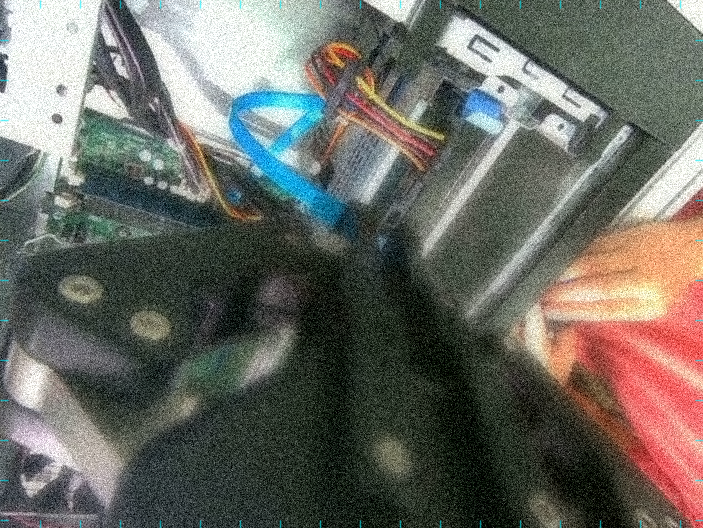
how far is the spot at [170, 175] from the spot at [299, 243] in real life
23.7 centimetres
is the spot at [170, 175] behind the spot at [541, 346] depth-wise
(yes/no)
no
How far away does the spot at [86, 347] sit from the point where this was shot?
6.3 centimetres
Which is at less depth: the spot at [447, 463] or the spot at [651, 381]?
the spot at [447, 463]
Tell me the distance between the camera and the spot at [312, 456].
6.6 centimetres
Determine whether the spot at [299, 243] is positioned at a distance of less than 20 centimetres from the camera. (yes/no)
yes
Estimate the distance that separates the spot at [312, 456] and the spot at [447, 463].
2.4 centimetres
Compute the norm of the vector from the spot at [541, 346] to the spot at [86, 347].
45.0 centimetres
